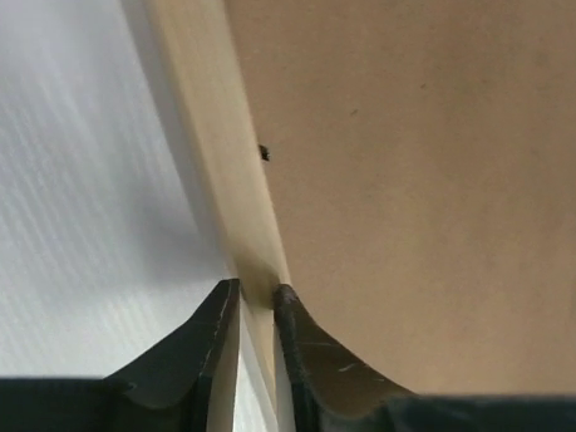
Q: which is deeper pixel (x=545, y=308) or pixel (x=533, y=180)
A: pixel (x=545, y=308)
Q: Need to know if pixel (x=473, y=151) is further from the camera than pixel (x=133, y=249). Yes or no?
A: yes
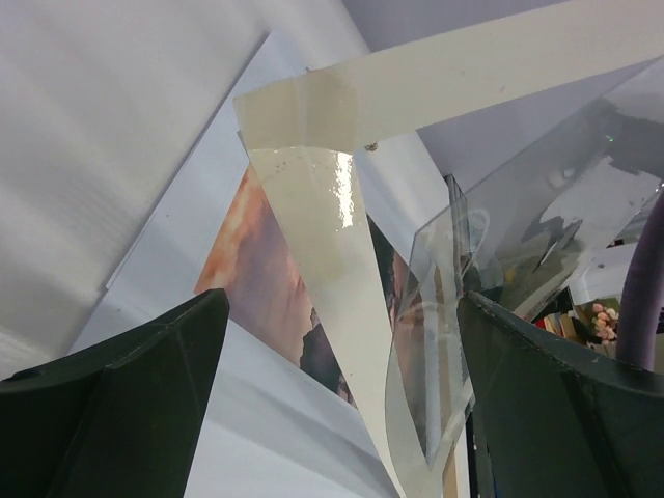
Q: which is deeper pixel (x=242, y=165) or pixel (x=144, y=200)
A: pixel (x=242, y=165)
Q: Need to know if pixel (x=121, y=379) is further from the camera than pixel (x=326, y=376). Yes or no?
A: no
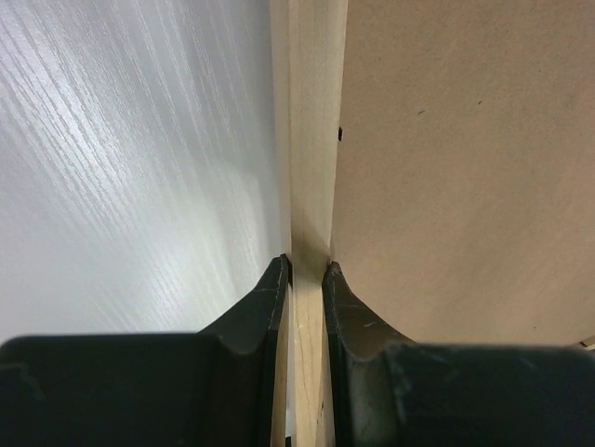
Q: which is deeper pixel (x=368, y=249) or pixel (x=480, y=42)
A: pixel (x=368, y=249)
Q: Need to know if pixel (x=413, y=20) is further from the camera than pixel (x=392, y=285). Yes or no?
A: no
